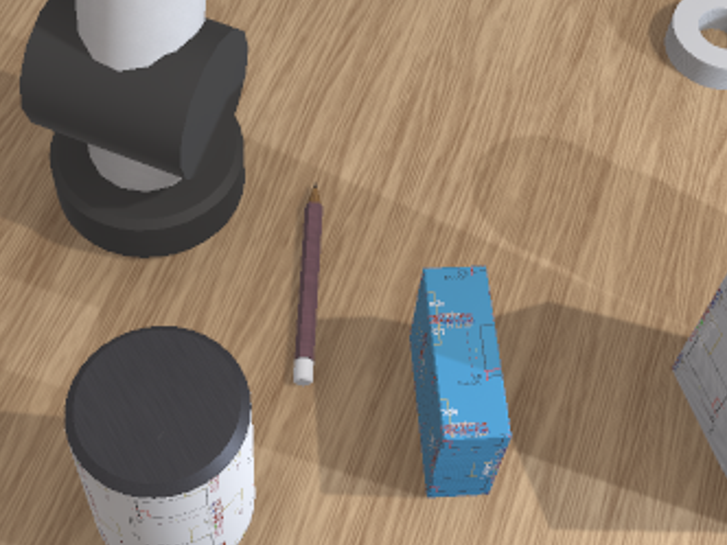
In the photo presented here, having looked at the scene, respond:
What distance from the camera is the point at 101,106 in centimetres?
58.5

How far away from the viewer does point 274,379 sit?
2.105 ft

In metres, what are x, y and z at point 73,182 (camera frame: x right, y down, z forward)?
(-0.147, -0.046, 0.651)

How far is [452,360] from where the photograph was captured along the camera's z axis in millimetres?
573

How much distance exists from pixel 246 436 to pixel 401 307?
17.3 cm

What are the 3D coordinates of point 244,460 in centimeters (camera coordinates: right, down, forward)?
(-4.9, 7.6, 52.8)

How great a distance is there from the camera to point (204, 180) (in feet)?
2.15

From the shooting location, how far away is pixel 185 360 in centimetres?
52.3

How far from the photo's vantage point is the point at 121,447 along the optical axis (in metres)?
0.50

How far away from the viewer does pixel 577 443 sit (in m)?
0.63

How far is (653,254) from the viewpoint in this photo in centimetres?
69.1

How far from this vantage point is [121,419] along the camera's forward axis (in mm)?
508

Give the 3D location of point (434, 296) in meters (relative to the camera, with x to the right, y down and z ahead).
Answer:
(0.032, 0.011, 0.589)
